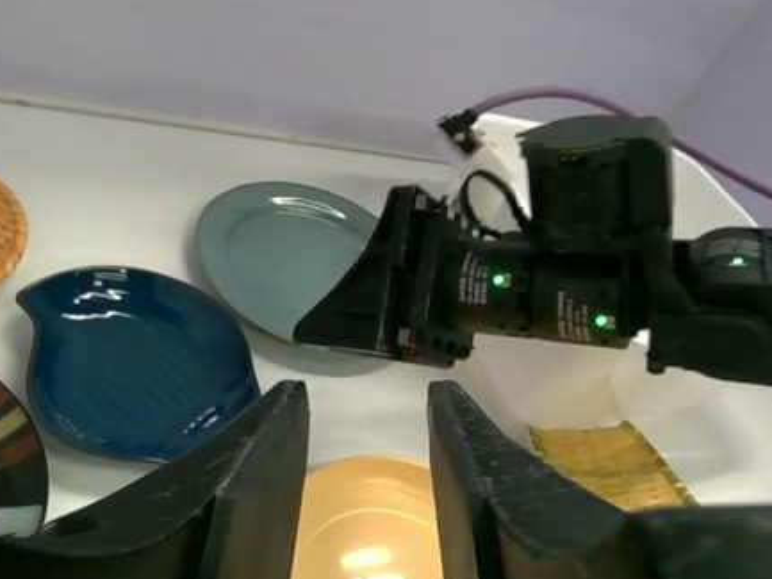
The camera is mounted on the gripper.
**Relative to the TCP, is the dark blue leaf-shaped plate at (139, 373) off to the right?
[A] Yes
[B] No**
B

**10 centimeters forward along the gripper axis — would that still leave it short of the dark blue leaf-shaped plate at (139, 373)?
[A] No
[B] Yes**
B

